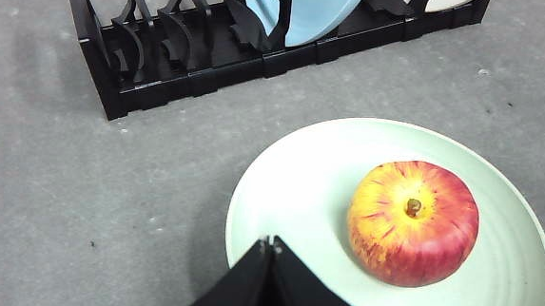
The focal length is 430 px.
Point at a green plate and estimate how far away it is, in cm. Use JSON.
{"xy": [290, 190], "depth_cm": 31.5}
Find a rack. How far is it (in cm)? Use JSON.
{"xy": [197, 67], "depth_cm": 38.6}
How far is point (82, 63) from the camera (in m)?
0.425
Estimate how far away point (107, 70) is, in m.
0.345
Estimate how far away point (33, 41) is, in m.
0.447
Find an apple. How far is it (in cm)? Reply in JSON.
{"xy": [413, 221], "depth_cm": 24.5}
